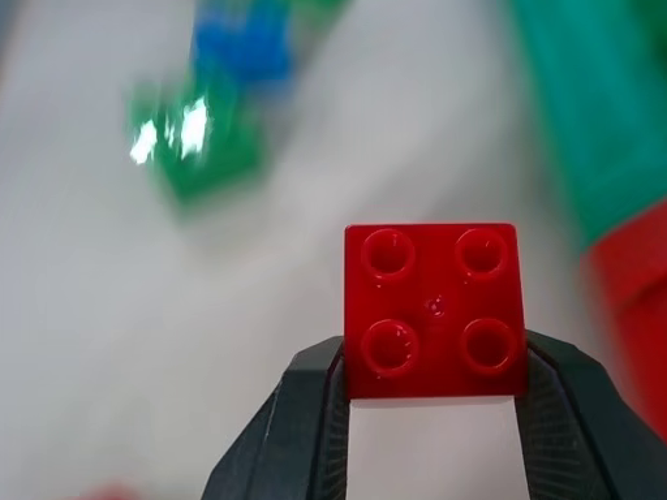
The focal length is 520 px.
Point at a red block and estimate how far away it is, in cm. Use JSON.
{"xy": [437, 310], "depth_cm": 9.2}
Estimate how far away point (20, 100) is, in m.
0.205
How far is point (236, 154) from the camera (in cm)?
17.4
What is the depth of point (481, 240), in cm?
9.5
